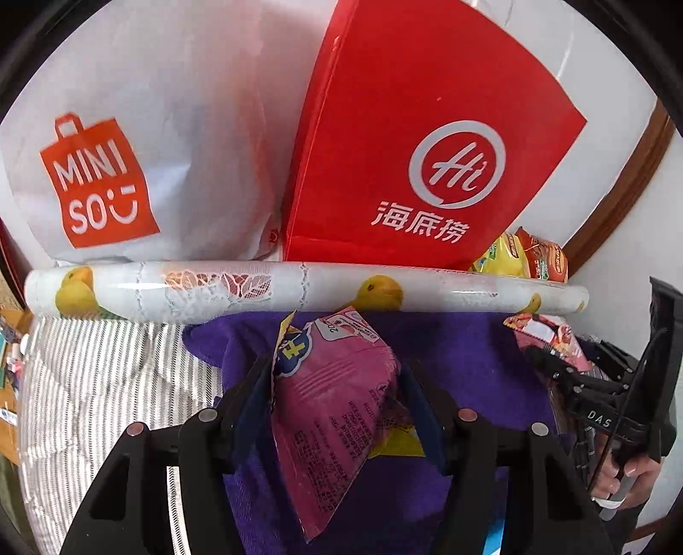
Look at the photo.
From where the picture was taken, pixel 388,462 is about 17.7 centimetres away.
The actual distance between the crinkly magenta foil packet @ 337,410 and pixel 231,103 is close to 16.7 centimetres.
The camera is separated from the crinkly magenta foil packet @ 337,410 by 9.4 centimetres.
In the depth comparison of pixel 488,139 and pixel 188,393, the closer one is pixel 488,139.
